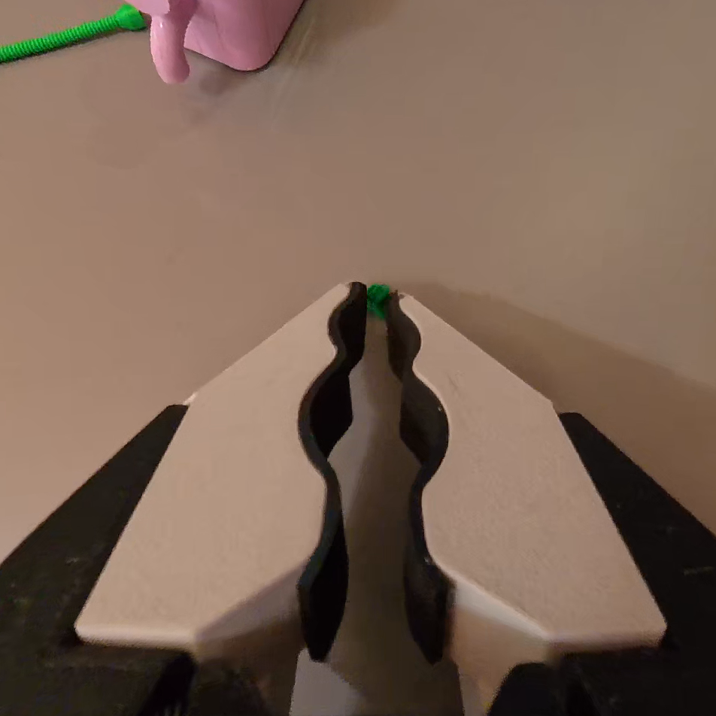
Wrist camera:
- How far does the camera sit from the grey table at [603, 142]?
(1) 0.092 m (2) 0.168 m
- (2)
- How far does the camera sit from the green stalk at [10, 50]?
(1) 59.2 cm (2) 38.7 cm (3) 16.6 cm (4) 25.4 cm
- (3)
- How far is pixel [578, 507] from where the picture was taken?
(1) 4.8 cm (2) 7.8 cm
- (2)
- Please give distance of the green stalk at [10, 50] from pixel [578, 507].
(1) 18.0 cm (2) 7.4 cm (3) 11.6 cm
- (1)
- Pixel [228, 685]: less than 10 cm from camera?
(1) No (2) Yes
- (2)
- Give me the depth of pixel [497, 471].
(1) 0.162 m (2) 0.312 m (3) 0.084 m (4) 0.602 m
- (3)
